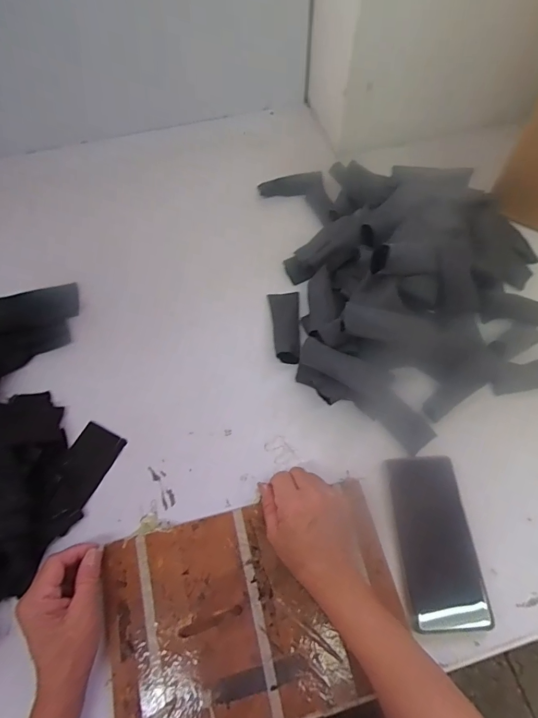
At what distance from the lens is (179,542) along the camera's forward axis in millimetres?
423

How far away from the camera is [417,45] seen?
0.591 meters

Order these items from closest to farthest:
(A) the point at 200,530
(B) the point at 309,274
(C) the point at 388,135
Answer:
(A) the point at 200,530, (B) the point at 309,274, (C) the point at 388,135

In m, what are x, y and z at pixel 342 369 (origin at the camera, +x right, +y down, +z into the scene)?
(0.085, 0.012, 0.468)

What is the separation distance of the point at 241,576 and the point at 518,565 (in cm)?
28.4

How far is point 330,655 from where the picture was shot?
37.9 cm

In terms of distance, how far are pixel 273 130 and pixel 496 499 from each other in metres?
0.781

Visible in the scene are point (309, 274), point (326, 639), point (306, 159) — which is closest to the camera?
point (326, 639)

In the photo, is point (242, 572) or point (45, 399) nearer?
point (242, 572)

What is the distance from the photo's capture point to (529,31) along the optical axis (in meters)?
0.564

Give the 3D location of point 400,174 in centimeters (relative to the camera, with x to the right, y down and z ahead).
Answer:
(19.0, -26.6, 58.8)

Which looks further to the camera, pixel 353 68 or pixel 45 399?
pixel 353 68

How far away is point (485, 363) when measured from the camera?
0.505 metres

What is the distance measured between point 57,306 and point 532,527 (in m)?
0.662

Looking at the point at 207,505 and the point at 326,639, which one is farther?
the point at 207,505

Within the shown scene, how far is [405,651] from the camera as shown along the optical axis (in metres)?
0.333

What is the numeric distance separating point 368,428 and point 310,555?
16.5 cm

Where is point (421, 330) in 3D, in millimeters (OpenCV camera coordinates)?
(186, -35, 498)

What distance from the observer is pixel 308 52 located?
2.427 ft

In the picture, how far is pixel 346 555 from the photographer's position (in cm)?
37.6

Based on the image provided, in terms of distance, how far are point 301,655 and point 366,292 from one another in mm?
386

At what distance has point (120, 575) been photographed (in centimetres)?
40.9

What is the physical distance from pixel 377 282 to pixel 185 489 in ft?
1.080
